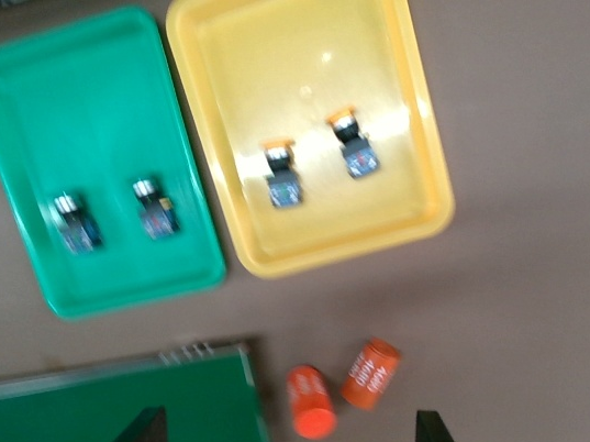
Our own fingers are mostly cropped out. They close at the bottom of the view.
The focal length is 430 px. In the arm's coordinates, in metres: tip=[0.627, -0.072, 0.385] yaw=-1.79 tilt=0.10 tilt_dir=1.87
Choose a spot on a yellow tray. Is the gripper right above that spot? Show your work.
Yellow tray: pixel (268, 66)
Spot straight below the gripper: (339, 262)
Offset right in the image ~ -0.081 m
Offset up in the image ~ 0.235 m
Image right, in the arm's axes = (cos(yaw), sin(yaw)) = (cos(-1.79), sin(-1.79)) = (-0.217, -0.976)
Image up, in the arm's axes = (-sin(yaw), cos(yaw)) = (0.976, -0.217)
Move = offset right * image right + offset up * image up = -0.081 * (-0.217, -0.976) + 0.235 * (0.976, -0.217) = (0.247, 0.028) m
New position = tip + move = (0.627, -0.072) + (0.247, 0.028) = (0.874, -0.044) m
Distance to move = sqrt(0.247**2 + 0.028**2) = 0.249 m
Lined up (within 0.02 m)? 0.249 >= 0.02, so no
